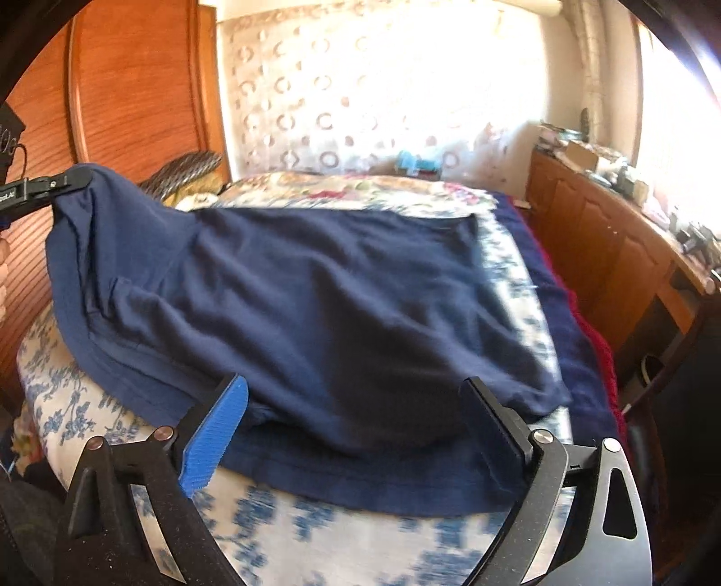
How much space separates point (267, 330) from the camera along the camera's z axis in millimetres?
205

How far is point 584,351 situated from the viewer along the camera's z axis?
1.536 ft

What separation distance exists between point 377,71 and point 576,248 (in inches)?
67.67

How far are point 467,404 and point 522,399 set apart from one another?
0.226 feet

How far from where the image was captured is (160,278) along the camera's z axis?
267 millimetres

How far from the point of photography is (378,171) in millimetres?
1976

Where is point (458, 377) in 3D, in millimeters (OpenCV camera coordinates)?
(55, 42, 136)

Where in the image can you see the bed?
[316, 541]

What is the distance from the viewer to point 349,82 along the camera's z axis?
60.70 inches

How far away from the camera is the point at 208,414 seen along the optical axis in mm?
75

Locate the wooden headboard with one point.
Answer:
[135, 90]

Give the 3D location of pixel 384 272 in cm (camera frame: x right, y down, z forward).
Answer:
(2.8, -2.5, 25.6)

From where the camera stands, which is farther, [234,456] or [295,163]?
[295,163]

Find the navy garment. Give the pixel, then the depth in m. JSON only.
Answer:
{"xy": [316, 307], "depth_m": 0.224}

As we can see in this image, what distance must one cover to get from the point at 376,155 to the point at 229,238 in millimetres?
1893

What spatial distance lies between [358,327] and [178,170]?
1.631ft

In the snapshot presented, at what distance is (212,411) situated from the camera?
0.08 meters

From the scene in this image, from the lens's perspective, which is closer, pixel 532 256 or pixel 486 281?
pixel 486 281

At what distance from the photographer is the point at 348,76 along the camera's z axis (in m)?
1.51

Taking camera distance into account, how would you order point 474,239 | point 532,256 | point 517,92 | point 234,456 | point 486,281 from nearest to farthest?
point 234,456
point 486,281
point 474,239
point 532,256
point 517,92
